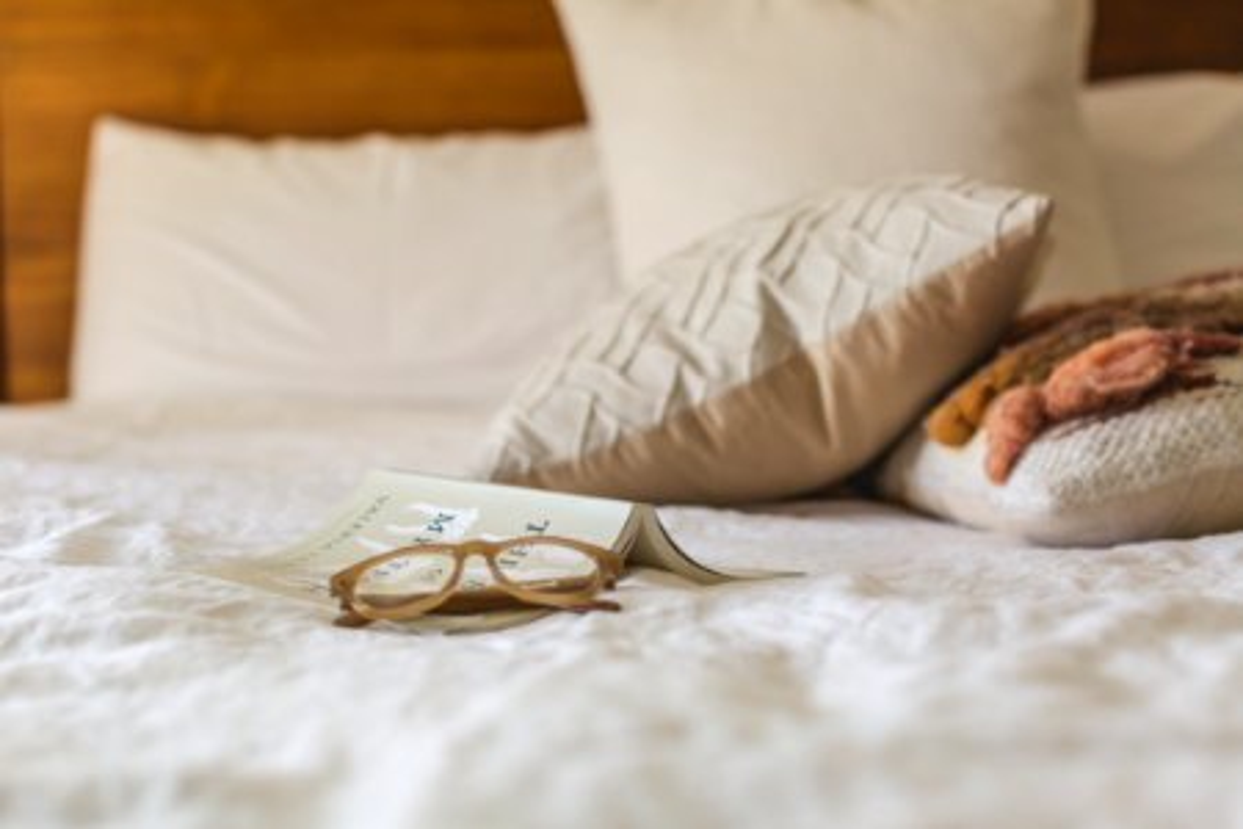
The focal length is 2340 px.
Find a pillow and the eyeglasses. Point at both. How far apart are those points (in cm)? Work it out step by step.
Pillow: at (777, 346), depth ≈ 142.4 cm
Eyeglasses: at (473, 584), depth ≈ 114.7 cm
Offset across the image ≈ 20.9 cm
Depth offset = 142.4 − 114.7 = 27.7 cm
Distance = √(offset across the image² + depth offset²) = √(20.9² + 27.7²) = 34.7 cm
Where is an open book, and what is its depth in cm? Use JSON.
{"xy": [462, 520], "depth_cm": 125.3}
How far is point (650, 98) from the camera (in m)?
1.894
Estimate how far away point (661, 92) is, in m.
1.886
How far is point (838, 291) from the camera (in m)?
1.424
